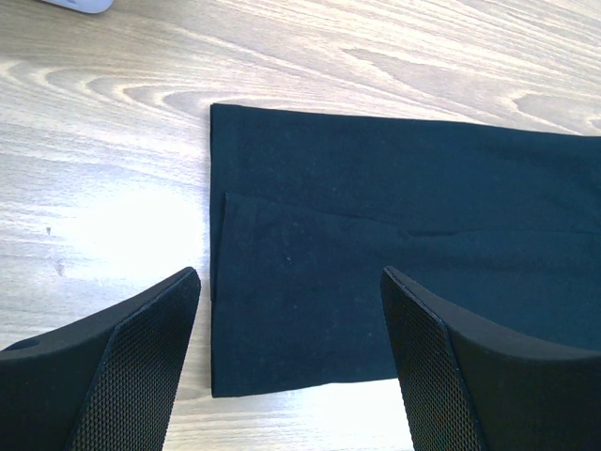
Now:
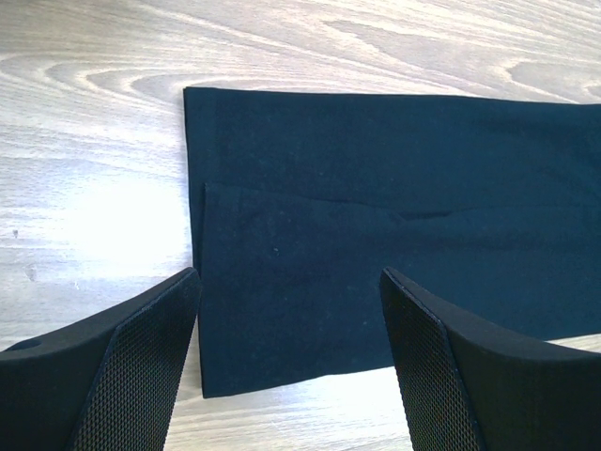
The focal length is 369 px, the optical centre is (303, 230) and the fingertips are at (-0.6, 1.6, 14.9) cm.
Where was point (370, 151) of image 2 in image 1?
[381, 170]
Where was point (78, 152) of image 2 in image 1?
[110, 158]
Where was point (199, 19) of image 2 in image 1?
[228, 42]
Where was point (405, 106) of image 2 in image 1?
[415, 130]
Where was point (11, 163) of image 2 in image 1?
[50, 166]
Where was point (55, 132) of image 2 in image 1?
[91, 138]
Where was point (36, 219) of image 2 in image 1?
[67, 218]
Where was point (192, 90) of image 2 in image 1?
[218, 106]
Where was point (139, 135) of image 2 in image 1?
[167, 145]
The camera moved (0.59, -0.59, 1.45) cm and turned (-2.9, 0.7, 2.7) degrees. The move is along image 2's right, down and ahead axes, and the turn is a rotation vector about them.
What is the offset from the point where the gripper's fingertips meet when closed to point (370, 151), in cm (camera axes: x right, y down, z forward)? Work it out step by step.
Same point in image 1: (381, 170)
Lens distortion: small
Corrected for the turn = (381, 170) rotated by (2.9, -0.7, -2.7) degrees = (374, 147)
Parallax in x = 374 − 370 = 4 px, too small to triangulate
Depth ≈ 30.3 cm
Right of the camera = (x − centre x) × depth / focal length = (370 − 303) × 30.3 / 369 = 5.5 cm
Down from the camera = (y − centre y) × depth / focal length = (151 − 230) × 30.3 / 369 = -6.5 cm
Offset = (right, down, depth) − fingertips = (5.5, -6.5, 30.3) − (-0.6, 1.6, 14.9) = (6.1, -8.1, 15.4) cm
Would closing now pinch that exact spot? no
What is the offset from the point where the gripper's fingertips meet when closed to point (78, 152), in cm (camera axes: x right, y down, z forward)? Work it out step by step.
Same point in image 1: (110, 158)
Lens distortion: small, but the point shifts too little to triangulate reliably
Depth ≈ 23.9 cm
Right of the camera ≈ -14.8 cm
Down from the camera ≈ -5.1 cm
Offset = (right, down, depth) − fingertips = (-14.8, -5.1, 23.9) − (-0.6, 1.6, 14.9) = (-14.2, -6.7, 9.0) cm
Would closing now pinch that exact spot? no
